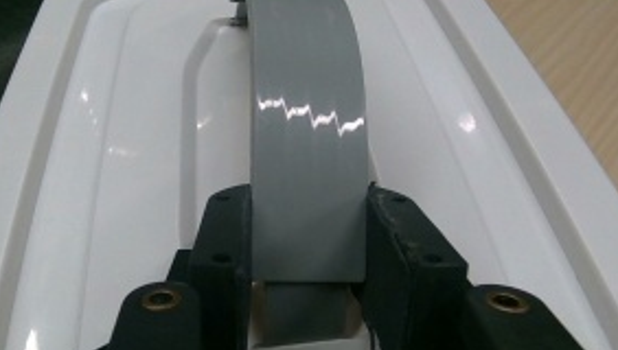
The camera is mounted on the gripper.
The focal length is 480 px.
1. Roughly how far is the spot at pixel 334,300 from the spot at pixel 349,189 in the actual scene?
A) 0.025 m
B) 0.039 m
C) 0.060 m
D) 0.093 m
A) 0.025 m
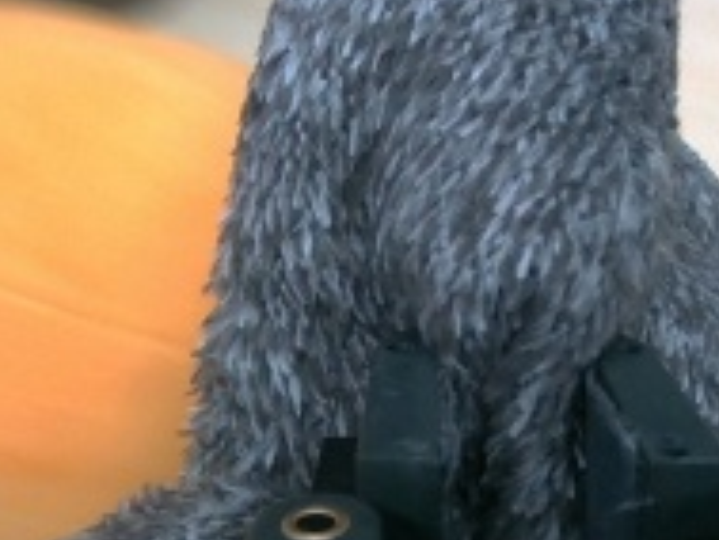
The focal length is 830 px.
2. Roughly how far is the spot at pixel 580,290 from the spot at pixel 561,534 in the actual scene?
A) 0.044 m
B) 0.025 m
B) 0.025 m
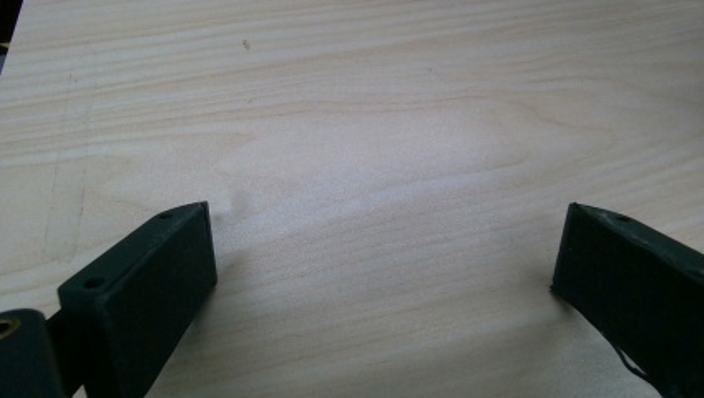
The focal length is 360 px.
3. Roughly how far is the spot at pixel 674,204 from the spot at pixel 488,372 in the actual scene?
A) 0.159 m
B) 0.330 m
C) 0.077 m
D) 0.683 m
C) 0.077 m
